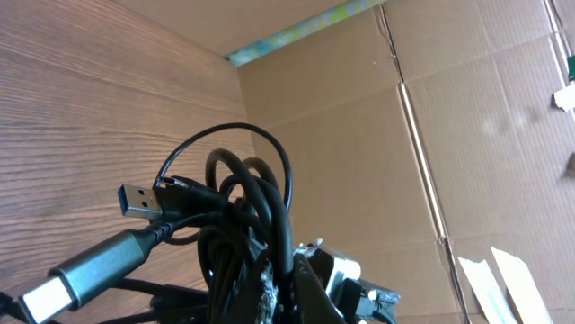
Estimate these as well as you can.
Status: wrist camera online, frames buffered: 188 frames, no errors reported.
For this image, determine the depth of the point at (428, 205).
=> Estimated at 679 millimeters.
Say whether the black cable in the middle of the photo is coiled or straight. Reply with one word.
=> Coiled
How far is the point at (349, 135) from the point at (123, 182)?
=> That's roughly 524 millimeters.
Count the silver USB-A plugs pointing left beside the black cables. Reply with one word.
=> One
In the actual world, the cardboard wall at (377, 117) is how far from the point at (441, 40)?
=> Best guess: 220 millimeters.
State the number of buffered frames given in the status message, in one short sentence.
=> The status message reports 188 frames buffered.
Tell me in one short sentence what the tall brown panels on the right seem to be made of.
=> The brown panels seem to be made of cardboard.
